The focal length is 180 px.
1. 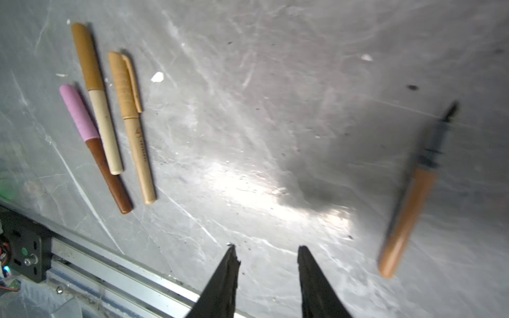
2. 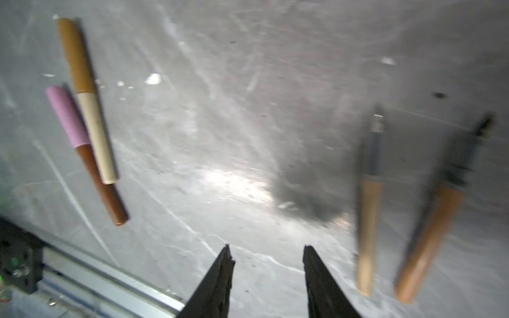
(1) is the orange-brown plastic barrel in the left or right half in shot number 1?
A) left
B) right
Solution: B
